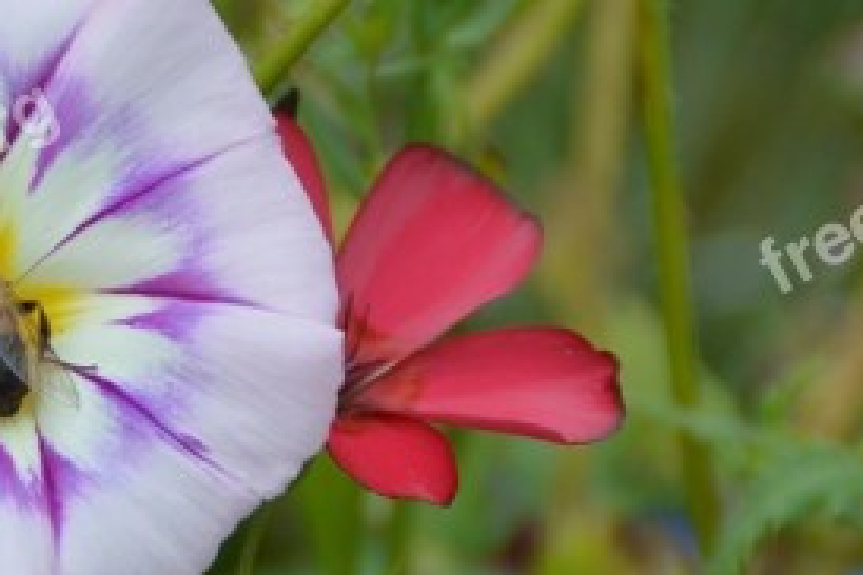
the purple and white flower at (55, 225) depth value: 28.8 centimetres
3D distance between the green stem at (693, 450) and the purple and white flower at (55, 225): 6.8 centimetres
